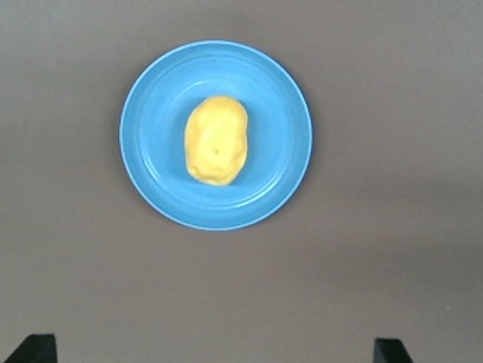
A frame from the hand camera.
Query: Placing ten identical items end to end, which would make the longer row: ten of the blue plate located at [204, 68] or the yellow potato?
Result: the blue plate
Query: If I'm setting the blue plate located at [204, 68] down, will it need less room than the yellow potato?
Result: no
